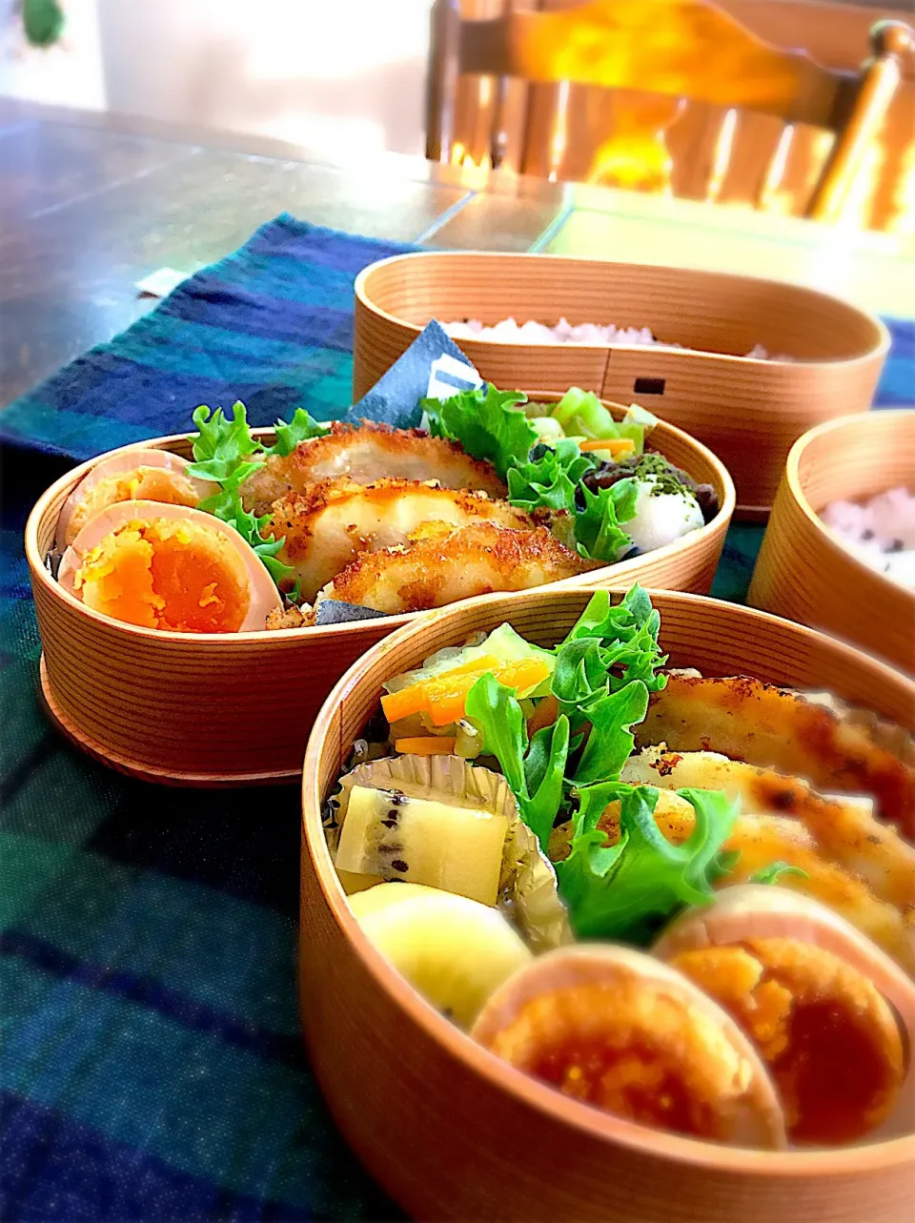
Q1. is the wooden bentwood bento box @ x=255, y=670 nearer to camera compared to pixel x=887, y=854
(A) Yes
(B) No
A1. B

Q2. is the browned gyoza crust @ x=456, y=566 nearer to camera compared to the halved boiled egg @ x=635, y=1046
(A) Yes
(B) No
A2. B

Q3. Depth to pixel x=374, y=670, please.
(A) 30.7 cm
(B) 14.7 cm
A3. A

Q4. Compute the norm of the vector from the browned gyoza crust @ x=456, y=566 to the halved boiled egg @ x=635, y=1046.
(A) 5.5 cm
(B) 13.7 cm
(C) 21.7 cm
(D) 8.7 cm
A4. B

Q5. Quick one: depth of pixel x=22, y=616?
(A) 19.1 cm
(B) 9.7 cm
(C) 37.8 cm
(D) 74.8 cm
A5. C

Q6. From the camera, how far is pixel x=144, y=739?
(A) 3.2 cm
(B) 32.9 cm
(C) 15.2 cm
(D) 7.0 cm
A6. B

